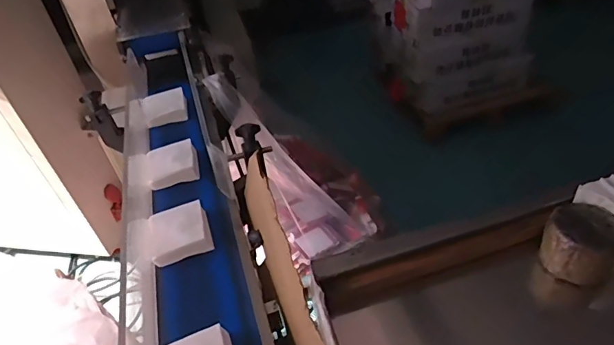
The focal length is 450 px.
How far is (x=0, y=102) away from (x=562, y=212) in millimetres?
1467

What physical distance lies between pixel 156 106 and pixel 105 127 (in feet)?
0.441

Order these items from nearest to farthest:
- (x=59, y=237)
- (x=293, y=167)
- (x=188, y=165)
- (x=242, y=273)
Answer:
(x=242, y=273) → (x=188, y=165) → (x=293, y=167) → (x=59, y=237)

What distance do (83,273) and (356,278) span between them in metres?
1.650

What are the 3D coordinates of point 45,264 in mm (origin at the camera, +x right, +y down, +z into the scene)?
(-1137, 403, 1997)

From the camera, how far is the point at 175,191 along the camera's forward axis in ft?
2.899

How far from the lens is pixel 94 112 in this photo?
103.1cm

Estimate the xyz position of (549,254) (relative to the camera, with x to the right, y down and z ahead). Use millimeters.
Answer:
(340, 115, 606)

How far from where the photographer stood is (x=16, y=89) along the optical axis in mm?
1353

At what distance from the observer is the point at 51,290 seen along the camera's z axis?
3.318 feet

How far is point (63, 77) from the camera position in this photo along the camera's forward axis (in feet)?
5.101

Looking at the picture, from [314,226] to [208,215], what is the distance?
842 millimetres

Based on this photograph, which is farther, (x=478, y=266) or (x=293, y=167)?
(x=293, y=167)

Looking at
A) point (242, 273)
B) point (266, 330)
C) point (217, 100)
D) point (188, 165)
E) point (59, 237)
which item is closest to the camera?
point (266, 330)

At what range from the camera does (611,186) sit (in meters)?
0.596

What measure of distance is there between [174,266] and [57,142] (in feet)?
3.246

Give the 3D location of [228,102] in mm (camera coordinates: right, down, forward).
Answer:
(-189, -171, 1101)

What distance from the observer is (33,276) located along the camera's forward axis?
40.18 inches

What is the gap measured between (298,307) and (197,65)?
2.912ft

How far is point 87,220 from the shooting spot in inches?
66.29

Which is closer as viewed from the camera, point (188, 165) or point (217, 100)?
point (188, 165)

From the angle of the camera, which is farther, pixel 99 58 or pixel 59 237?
pixel 59 237

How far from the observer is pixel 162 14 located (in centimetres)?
230.4
